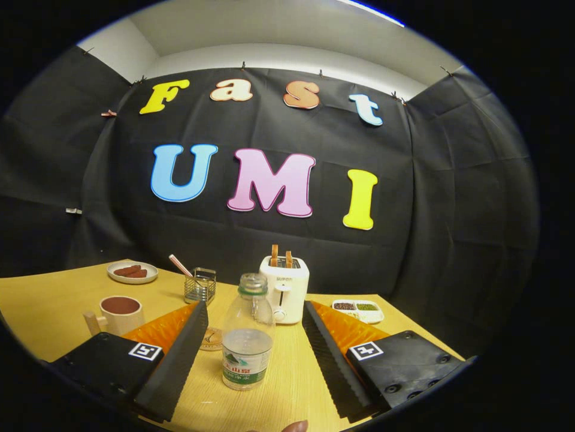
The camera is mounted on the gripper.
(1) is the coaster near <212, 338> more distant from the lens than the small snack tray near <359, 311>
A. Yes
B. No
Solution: B. No
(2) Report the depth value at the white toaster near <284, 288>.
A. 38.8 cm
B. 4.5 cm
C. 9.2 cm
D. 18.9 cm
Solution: A. 38.8 cm
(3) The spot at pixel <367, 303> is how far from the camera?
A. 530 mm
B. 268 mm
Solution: A. 530 mm
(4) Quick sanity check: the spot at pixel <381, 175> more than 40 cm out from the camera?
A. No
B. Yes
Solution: B. Yes
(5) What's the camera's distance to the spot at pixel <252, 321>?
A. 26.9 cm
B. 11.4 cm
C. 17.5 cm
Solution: C. 17.5 cm
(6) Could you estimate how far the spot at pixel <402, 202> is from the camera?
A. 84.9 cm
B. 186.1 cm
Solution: A. 84.9 cm
